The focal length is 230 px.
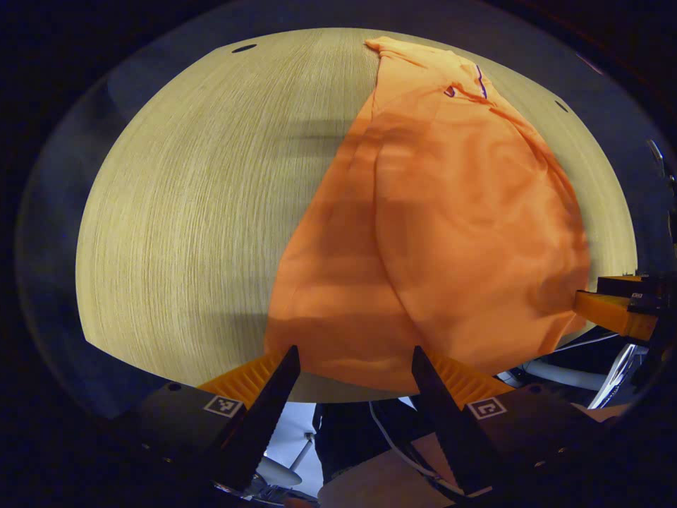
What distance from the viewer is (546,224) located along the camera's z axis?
6.88 inches

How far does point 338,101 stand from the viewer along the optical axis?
7.83 inches

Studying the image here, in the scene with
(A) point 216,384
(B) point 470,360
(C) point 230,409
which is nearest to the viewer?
(C) point 230,409

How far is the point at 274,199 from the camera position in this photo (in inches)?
7.34

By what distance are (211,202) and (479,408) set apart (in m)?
0.251

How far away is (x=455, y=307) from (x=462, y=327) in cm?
2.2

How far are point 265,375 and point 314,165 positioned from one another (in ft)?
0.621

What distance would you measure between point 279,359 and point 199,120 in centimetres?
30.9

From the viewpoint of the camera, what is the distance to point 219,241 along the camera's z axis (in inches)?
7.16

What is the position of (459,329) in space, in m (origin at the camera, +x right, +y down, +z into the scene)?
(0.103, 0.073, 0.163)

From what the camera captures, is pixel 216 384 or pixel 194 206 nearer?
pixel 216 384

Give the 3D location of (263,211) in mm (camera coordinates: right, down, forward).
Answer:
(-66, -42, 185)

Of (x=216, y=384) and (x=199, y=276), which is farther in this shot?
(x=199, y=276)

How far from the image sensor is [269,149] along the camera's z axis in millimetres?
190

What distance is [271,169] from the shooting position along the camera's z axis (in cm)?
18.9

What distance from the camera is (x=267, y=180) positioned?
0.188m

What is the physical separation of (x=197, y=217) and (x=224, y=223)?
0.033 meters

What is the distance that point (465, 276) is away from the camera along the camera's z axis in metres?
0.166

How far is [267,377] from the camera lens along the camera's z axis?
103 mm

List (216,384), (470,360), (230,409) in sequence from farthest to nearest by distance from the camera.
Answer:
1. (470,360)
2. (216,384)
3. (230,409)

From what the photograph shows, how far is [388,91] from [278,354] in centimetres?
32.5

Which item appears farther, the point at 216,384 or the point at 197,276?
the point at 197,276

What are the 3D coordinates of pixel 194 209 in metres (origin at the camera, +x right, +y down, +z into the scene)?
(-0.141, -0.050, 0.183)
